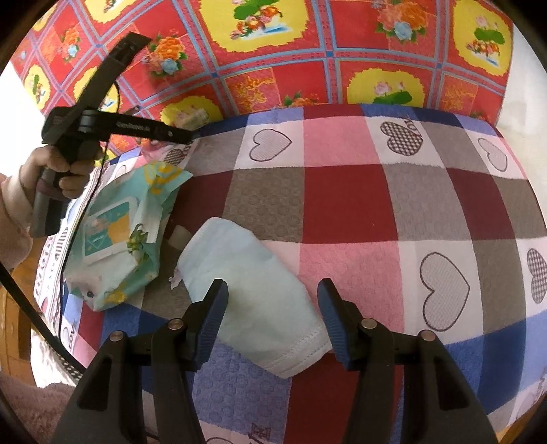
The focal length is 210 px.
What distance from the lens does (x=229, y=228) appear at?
156 mm

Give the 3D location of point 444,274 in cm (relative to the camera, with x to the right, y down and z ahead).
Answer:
(12.4, 3.3, 11.3)

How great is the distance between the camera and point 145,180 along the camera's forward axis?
0.626 ft

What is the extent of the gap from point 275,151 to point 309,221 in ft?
0.312

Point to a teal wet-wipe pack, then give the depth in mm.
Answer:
(116,232), 176 mm

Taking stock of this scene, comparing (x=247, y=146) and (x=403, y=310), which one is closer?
(x=403, y=310)

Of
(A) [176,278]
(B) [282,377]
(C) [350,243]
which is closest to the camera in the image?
(B) [282,377]

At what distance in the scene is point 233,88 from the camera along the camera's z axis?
0.236 m

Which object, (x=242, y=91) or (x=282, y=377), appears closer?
(x=282, y=377)

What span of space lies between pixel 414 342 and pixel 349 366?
31 mm

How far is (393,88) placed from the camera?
0.195m

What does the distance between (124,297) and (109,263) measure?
4.6cm

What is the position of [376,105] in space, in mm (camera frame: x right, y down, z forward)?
(133, -160, 213)

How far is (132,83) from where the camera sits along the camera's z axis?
8.20 inches

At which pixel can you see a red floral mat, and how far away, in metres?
[273, 61], 0.196 metres

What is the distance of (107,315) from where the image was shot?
0.565 ft

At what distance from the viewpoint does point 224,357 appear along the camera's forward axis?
0.425 feet

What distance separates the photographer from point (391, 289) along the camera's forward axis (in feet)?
0.403

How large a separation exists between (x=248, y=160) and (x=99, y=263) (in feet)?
0.673
